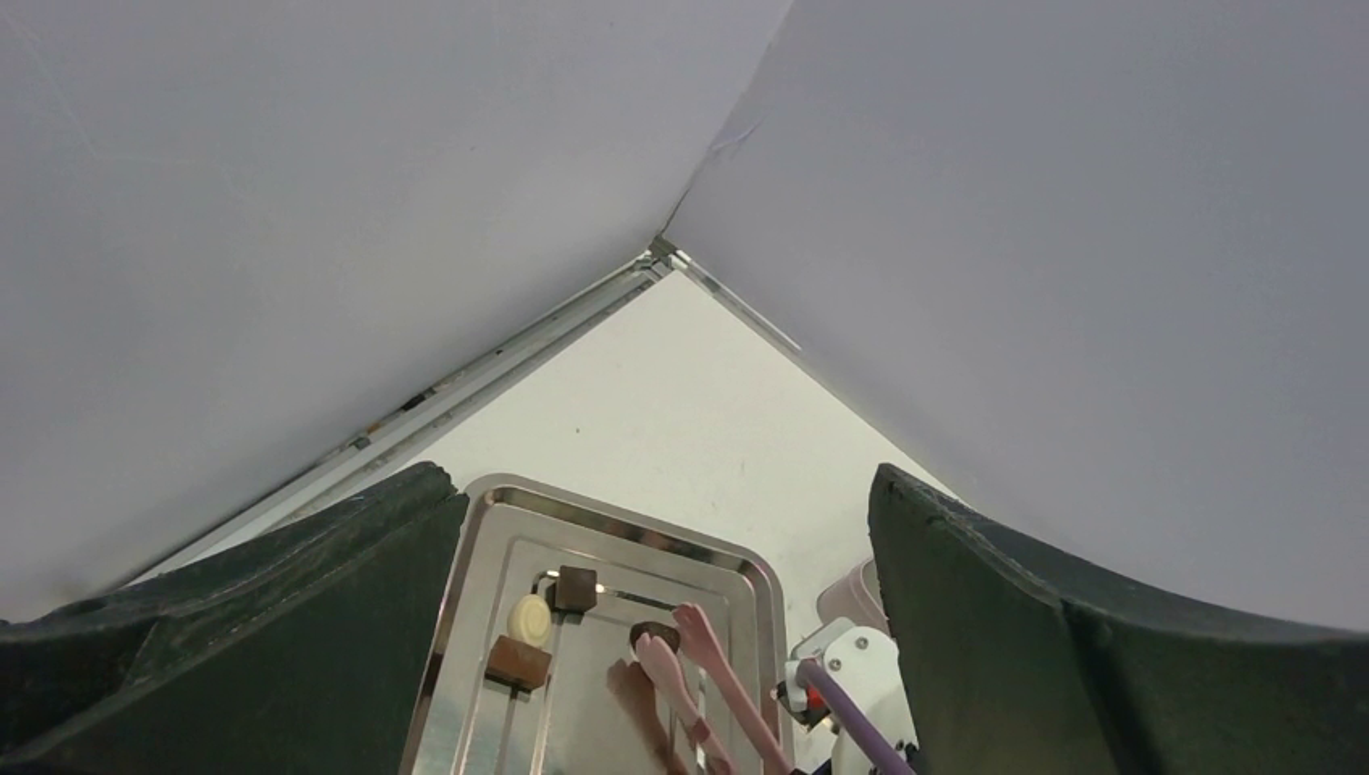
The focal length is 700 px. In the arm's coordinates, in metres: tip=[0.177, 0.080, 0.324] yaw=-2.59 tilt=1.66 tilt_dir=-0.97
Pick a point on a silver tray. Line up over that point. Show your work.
Silver tray: at (557, 730)
Spot straight below the gripper: below the picture
Offset right in the picture ~ 0.082 m
Offset up in the picture ~ 0.060 m
Picture right, in the arm's axes = (cos(yaw), sin(yaw)) = (cos(-2.59), sin(-2.59)) = (-0.852, -0.524)
Picture up, in the arm's axes = (-sin(yaw), cos(yaw)) = (0.524, -0.852)
Move = offset right * picture right + offset up * picture up = 0.082 * (-0.852, -0.524) + 0.060 * (0.524, -0.852) = (-0.038, -0.094) m
Target = tip + move = (0.177, 0.080) + (-0.038, -0.094) = (0.139, -0.014) m
Length of the move = sqrt((-0.038)**2 + (-0.094)**2) = 0.101 m
Lined up before moving (within 0.02 m)? 0.101 >= 0.02, so no
